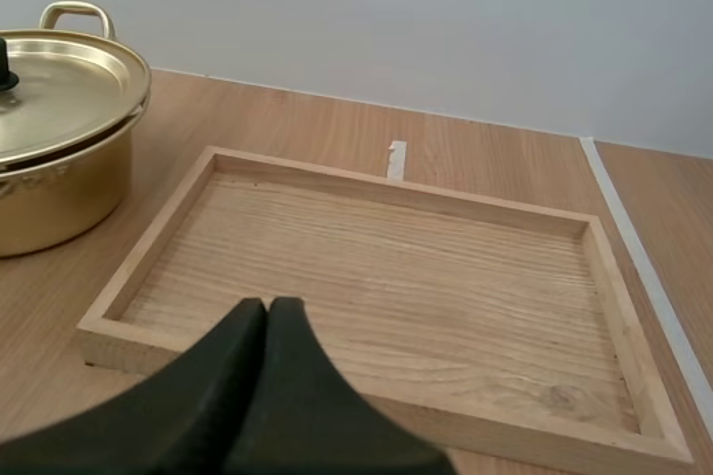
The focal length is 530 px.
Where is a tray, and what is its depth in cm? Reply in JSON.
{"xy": [396, 268], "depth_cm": 30.2}
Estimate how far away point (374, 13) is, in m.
0.441
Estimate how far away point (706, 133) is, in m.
0.449
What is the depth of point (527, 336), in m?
0.272
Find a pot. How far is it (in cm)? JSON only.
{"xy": [6, 140], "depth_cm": 25.9}
